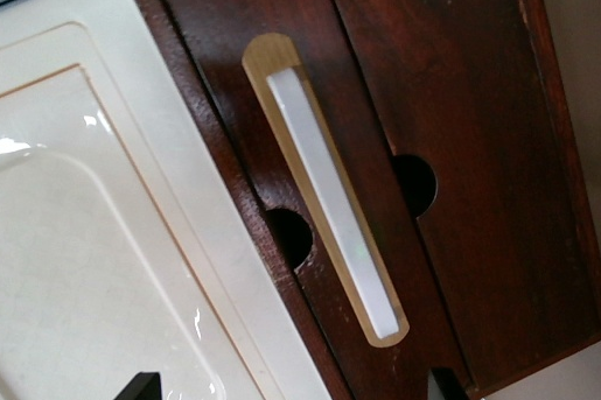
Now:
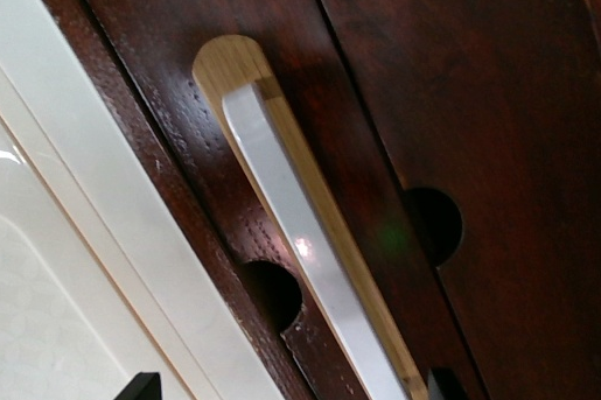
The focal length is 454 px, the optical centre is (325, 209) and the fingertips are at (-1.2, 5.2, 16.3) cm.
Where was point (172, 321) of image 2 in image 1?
[209, 256]
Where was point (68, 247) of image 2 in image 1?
[132, 192]
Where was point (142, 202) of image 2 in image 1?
[195, 157]
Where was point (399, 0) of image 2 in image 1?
[395, 15]
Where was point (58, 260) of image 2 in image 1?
[123, 202]
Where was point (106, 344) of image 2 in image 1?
[154, 274]
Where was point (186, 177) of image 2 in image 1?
[230, 139]
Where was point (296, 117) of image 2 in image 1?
[317, 97]
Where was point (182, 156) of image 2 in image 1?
[229, 122]
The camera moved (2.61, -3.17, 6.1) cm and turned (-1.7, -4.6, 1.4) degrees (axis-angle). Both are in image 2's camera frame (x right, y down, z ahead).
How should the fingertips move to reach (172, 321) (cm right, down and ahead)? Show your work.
In image 1: (209, 256)
Lens distortion: small
Without the rotation = (209, 256) rotated by (1.7, 4.6, -1.4) degrees = (248, 244)
Parallax in y = 244 − 321 = -77 px
Pixels from centre = 244 − 209 = 35 px
Depth = (focal length × move down − pixels from centre × move ahead) / parallax = (454 × (-3.17) − 35 × 6.1) / (-77) = (-1439.18 − 213.5) / (-77) = -1652.68 / (-77) = 21.5 cm
Right of the camera = (x − centre x) × depth / focal length = (172 − 325) × 21.5 / 454 = -7.2 cm
Down from the camera = (y − centre y) × depth / focal length = (321 − 209) × 21.5 / 454 = 5.3 cm
From the fingertips = (right, down, depth) − fingertips = (-7.2, 5.3, 21.5) − (-1.2, 5.2, 16.3) = (-6.0, 0.1, 5.2) cm
Would the fingertips close on that exact spot? no
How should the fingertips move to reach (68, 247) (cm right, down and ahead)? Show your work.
In image 1: (132, 192)
Lens distortion: small
Without the rotation = (132, 192) rotated by (1.7, 4.6, -1.4) degrees = (173, 183)
Parallax in x = 173 − 68 = 105 px
Pixels from centre = 173 − 325 = -152 px
Depth = (focal length × move right − pixels from centre × move ahead) / parallax = (454 × 2.61 − (-152) × 6.1) / 105 = (1184.94 − (-927.2)) / 105 = 2112.14 / 105 = 20.1 cm
Right of the camera = (x − centre x) × depth / focal length = (68 − 325) × 20.1 / 454 = -11.4 cm
Down from the camera = (y − centre y) × depth / focal length = (247 − 209) × 20.1 / 454 = 1.7 cm
From the fingertips = (right, down, depth) − fingertips = (-11.4, 1.7, 20.1) − (-1.2, 5.2, 16.3) = (-10.2, -3.5, 3.8) cm
Would the fingertips close on that exact spot? no
